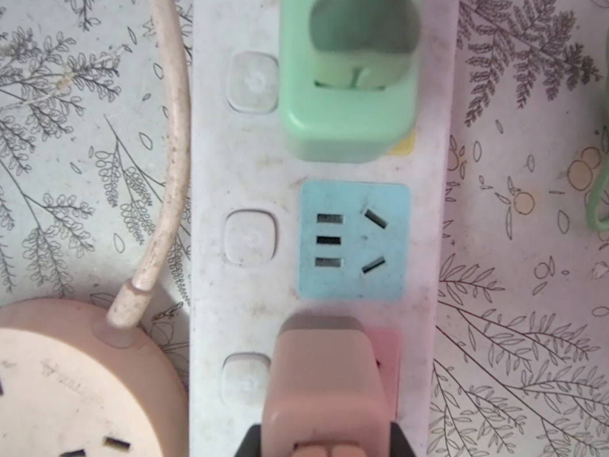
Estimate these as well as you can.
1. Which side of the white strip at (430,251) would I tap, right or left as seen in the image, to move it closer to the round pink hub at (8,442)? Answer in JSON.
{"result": "right"}
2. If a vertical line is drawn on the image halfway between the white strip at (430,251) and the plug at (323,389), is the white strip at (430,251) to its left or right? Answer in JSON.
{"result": "right"}
